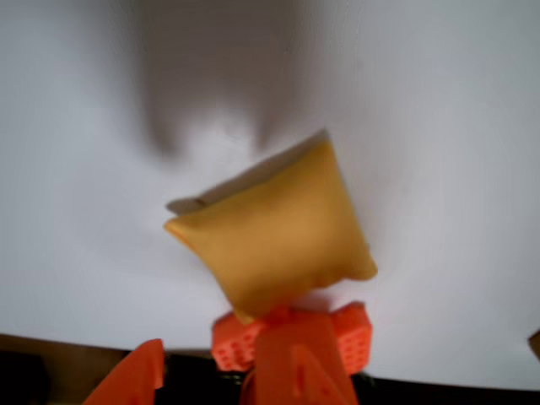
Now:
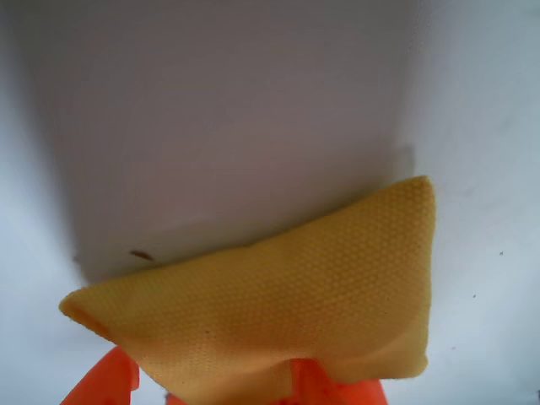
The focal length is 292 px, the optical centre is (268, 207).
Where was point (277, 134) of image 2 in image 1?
[258, 132]
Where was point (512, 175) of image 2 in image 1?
[382, 141]
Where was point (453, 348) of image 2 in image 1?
[411, 277]
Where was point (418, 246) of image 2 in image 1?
[331, 178]
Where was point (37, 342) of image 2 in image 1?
[140, 272]
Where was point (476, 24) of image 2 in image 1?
[331, 78]
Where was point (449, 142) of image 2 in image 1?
[339, 128]
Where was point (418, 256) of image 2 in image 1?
[332, 182]
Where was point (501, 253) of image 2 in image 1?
[403, 191]
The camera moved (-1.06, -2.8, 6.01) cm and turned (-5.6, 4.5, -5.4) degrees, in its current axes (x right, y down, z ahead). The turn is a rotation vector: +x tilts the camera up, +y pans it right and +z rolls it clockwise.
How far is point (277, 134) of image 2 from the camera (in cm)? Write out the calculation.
Same point in image 1: (258, 132)
Lens distortion: small
Without the rotation = (258, 132) rotated by (5.6, -4.5, 5.4) degrees = (243, 99)
Shift in y = 99 − 134 = -35 px
Pixels from centre = 99 − 207 = -108 px
Depth = (focal length × move down − pixels from centre × move ahead) / shift = (292 × (-2.8) − (-108) × 6.01) / (-35) = (-817.6 − (-649.08)) / (-35) = -168.52 / (-35) = 4.8 cm
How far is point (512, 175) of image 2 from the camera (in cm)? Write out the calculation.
Same point in image 1: (382, 141)
Lens distortion: small
Without the rotation = (382, 141) rotated by (5.6, -4.5, 5.4) degrees = (366, 123)
Shift in x = 366 − 512 = -146 px
Pixels from centre = 366 − 268 = 98 px
Depth = (focal length × move right − pixels from centre × move ahead) / shift = (292 × (-1.06) − 98 × 6.01) / (-146) = (-309.52 − 588.98) / (-146) = -898.5 / (-146) = 6.2 cm
